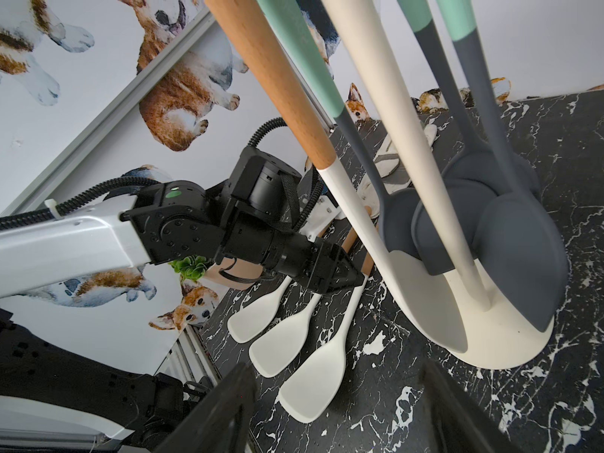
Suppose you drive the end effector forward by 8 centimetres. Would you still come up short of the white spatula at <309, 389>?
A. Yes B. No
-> A.
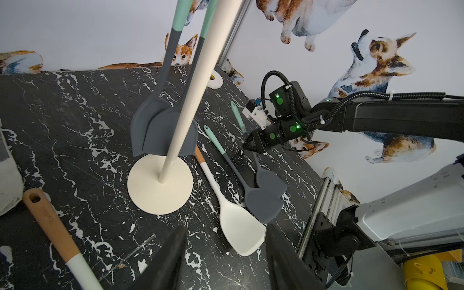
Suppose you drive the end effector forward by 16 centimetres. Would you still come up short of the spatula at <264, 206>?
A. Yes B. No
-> A.
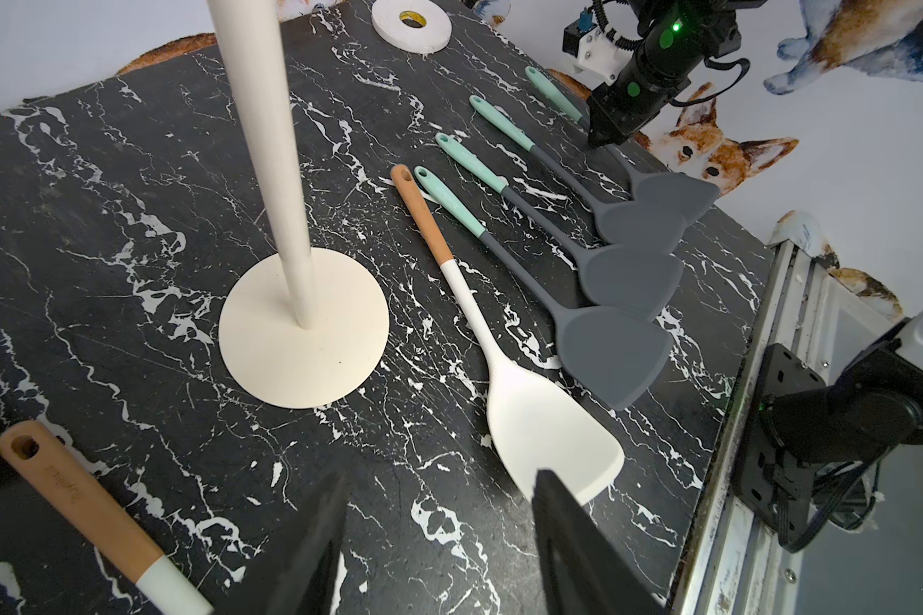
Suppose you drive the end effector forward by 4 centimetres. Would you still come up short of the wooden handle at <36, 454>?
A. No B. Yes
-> B.
